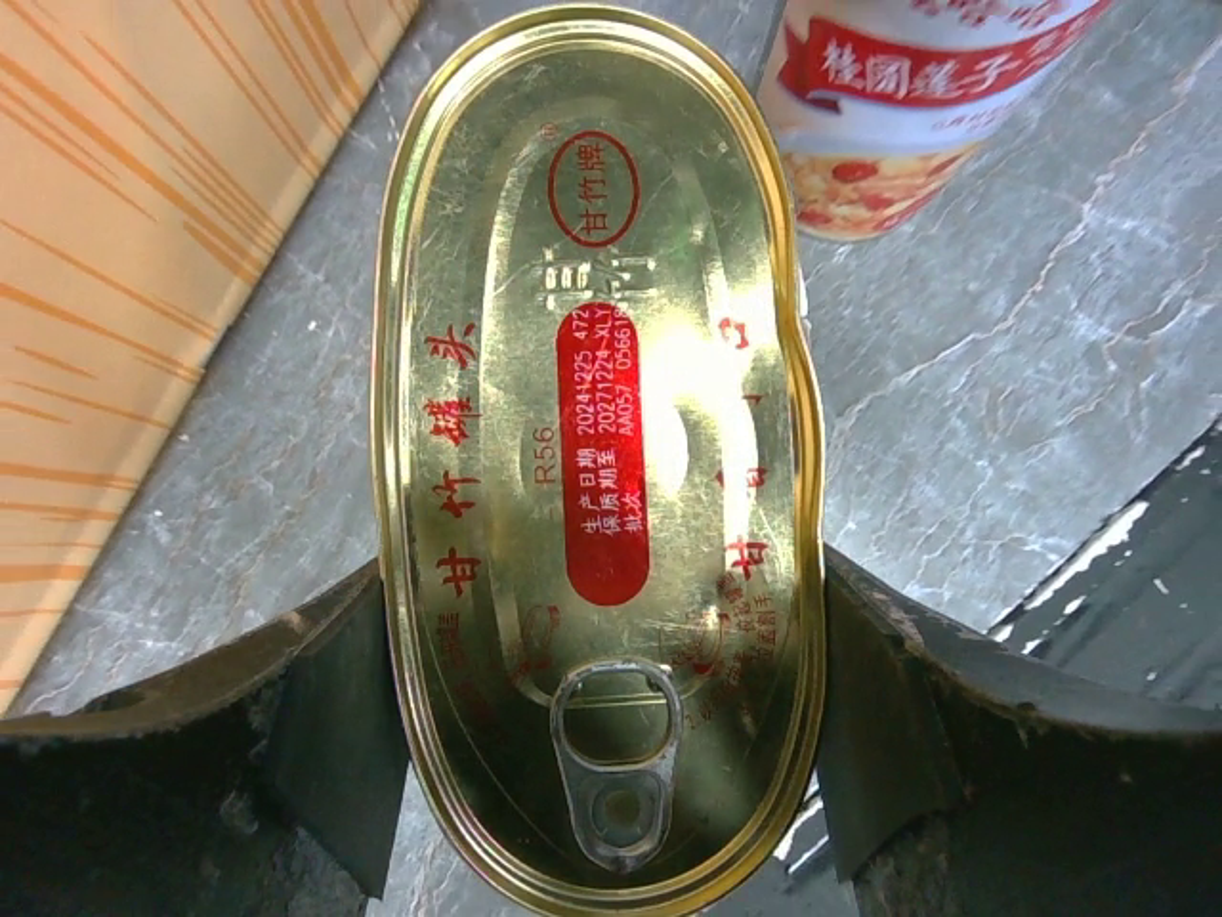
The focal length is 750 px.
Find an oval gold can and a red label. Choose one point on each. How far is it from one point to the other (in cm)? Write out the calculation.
Oval gold can: pixel (600, 430), depth ~ 11.6 cm
Red label: pixel (596, 339), depth ~ 11.9 cm
Difference in the image plane ~ 1.5 cm
Depth difference = 11.9 - 11.6 = 0.3 cm
Total distance = sqrt(difference in the image plane**2 + depth difference**2) = sqrt(1.5**2 + 0.3**2) = 1.5 cm
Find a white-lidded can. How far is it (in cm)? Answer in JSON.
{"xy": [881, 90], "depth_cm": 15.4}
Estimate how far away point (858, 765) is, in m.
0.108
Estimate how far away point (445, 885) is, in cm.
20.3
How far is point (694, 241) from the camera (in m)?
0.123
